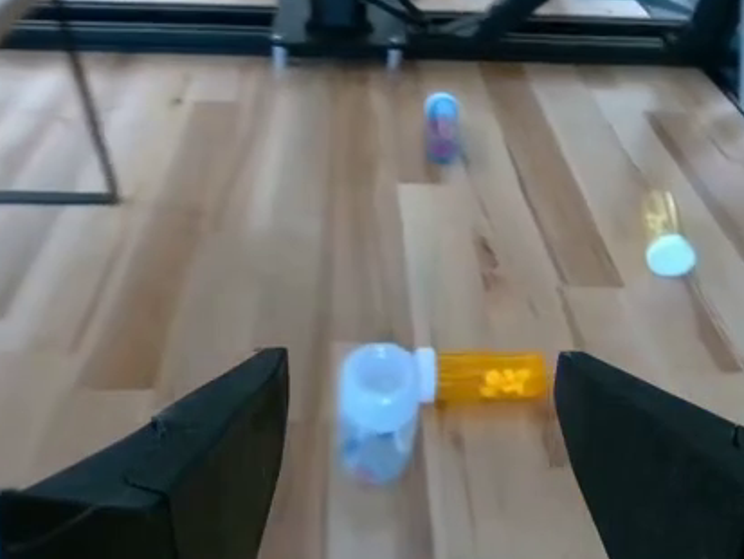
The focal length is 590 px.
Estimate how far the white cap located at <671, 255> sits to the left or right of the gripper tips.
(A) left: 7 inches
(B) right: 7 inches
(B)
How much more forward travel do the fingers need to be level with the white cap located at <671, 255>?
(A) 10 inches
(B) 5 inches
(C) 1 inch
(D) 2 inches
(A)
